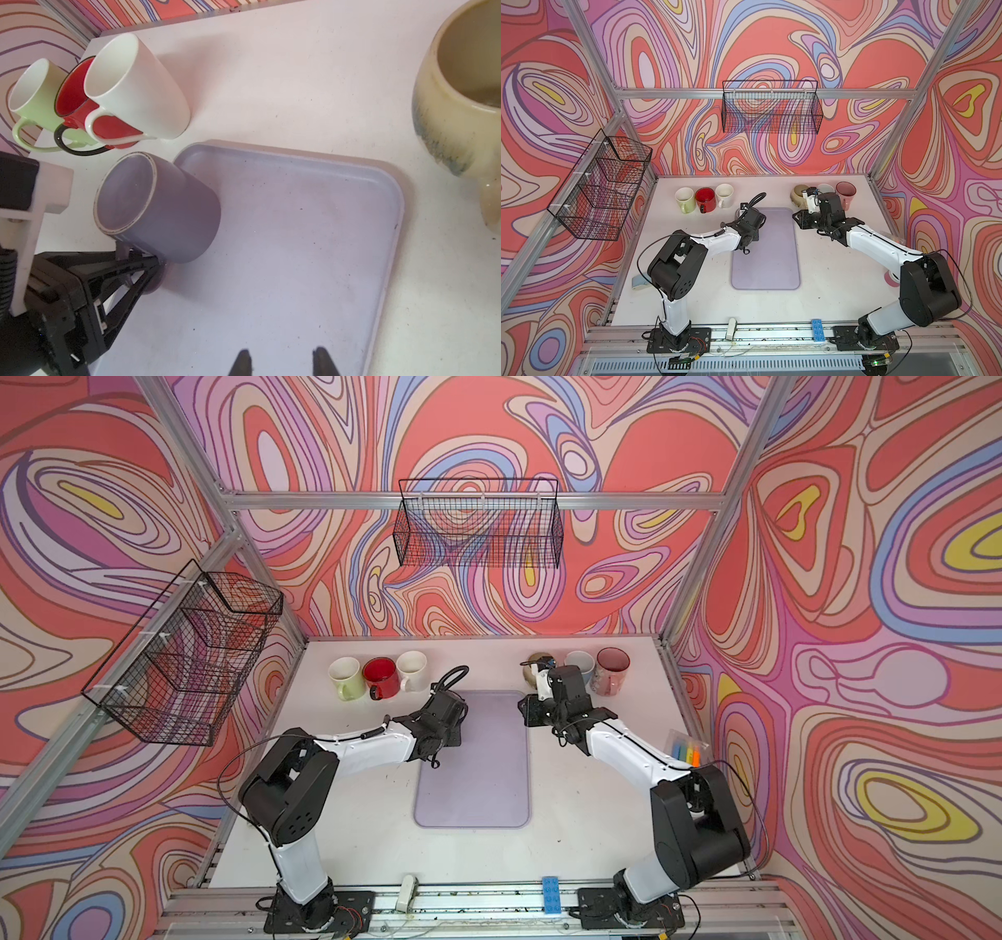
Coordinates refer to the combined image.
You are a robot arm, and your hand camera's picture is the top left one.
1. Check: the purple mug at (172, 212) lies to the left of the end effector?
Yep
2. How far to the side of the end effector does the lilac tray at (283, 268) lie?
8 mm to the right
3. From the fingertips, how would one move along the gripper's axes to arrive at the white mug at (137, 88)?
146 mm to the left, 59 mm up, 258 mm forward
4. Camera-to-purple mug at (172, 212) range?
247 mm
